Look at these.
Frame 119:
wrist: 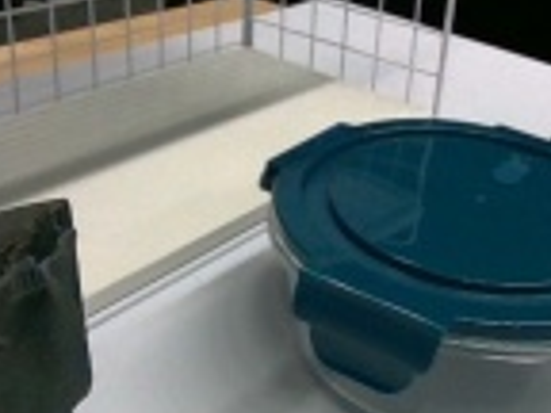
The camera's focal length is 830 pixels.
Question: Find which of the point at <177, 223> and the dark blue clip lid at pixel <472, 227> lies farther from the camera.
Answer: The point at <177, 223> is further away.

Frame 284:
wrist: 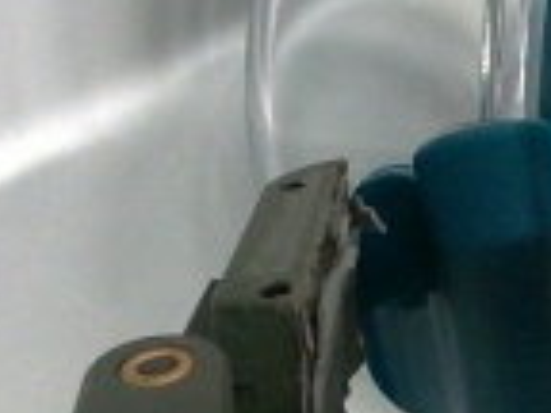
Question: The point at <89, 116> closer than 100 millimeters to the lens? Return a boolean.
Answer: False

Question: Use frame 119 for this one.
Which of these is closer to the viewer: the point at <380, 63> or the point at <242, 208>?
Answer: The point at <242, 208> is closer to the camera.

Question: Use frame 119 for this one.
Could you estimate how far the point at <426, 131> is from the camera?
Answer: 344 millimeters from the camera.

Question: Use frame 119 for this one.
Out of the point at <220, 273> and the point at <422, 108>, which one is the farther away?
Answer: That would be the point at <422, 108>.

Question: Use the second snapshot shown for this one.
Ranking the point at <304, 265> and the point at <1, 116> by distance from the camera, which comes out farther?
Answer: It would be the point at <1, 116>.

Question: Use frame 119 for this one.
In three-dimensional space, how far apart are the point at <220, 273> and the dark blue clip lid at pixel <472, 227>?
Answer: ~129 millimeters

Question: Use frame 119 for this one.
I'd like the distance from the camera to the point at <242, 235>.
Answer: The depth is 393 millimeters.

